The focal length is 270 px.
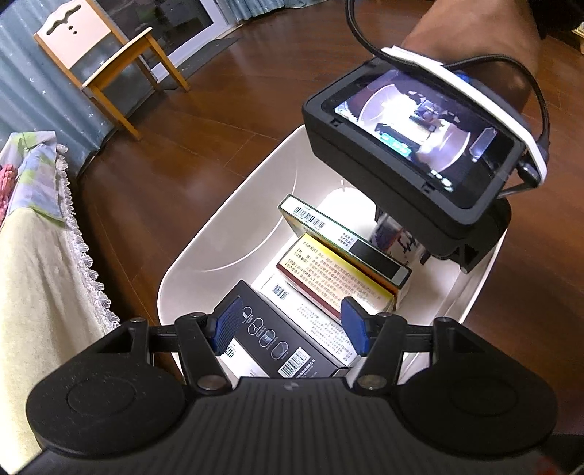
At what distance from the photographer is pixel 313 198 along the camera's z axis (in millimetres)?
283

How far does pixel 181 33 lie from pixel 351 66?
1.374 metres

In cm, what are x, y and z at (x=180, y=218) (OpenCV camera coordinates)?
(-30.2, -5.5, 67.8)

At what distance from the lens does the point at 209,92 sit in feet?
3.226

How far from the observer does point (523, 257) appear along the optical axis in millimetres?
356

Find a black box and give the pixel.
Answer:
(270,336)

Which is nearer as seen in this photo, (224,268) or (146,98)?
(224,268)

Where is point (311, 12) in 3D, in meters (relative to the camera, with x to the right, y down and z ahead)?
(0.089, -1.285, 1.162)

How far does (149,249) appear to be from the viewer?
2.208 ft

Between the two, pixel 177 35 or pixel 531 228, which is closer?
pixel 531 228

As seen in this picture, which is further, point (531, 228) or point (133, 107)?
point (133, 107)

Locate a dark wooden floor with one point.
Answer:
[226, 121]

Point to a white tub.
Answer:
[226, 227]

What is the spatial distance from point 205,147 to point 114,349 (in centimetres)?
81.5

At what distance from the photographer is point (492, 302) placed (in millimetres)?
351

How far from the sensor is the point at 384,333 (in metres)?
0.086

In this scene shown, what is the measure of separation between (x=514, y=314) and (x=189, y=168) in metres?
0.871

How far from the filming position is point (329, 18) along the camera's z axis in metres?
1.037

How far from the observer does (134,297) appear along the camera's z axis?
61.6cm

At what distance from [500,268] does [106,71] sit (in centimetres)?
143.9
